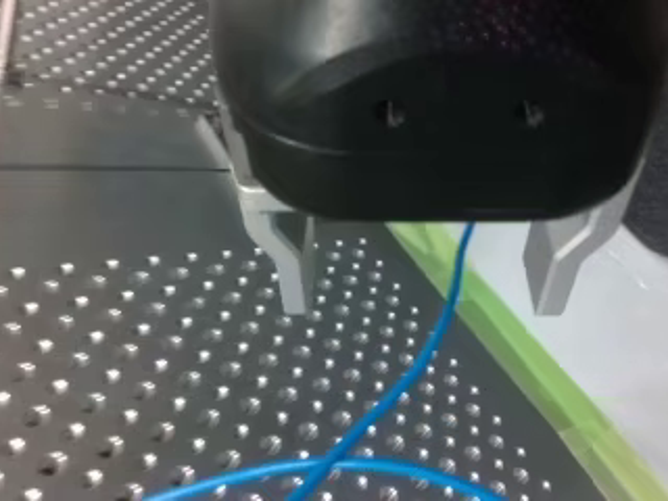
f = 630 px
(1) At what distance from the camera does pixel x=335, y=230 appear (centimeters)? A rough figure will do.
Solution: I'd say 40 centimeters.
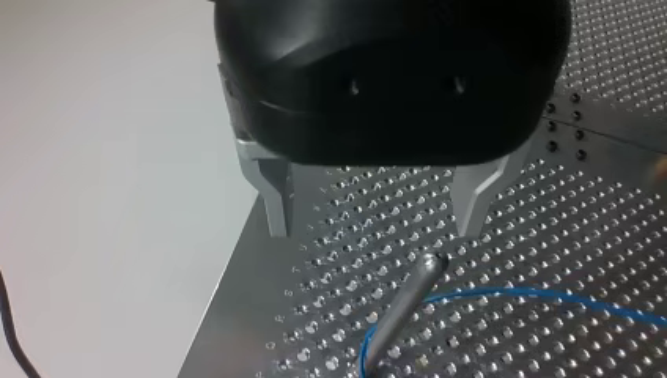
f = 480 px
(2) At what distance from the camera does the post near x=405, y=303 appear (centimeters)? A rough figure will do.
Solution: I'd say 22 centimeters.
